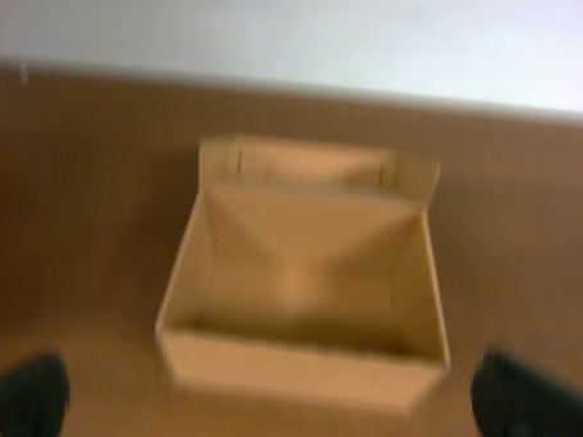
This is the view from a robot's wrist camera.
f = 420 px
From the surface at (x=582, y=149), how far is the surface at (x=255, y=371)? A rough figure will do.
Answer: 55 cm.
Find the depth of the surface at (x=582, y=149). A rough figure will do.
Answer: 59 cm.
Judging from the image, how far is the surface at (x=287, y=318) from the surface at (x=313, y=380)? A rough figure will do.
Answer: 9 cm.
Which one's further back, the surface at (x=313, y=380) or the surface at (x=394, y=91)?
Answer: The surface at (x=394, y=91).
From this vantage point, how far off is the surface at (x=255, y=371)? A rough figure will do.
Answer: 31 cm.
From the surface at (x=341, y=148), how far is the surface at (x=352, y=283)? A rough figure will do.
Answer: 21 cm.
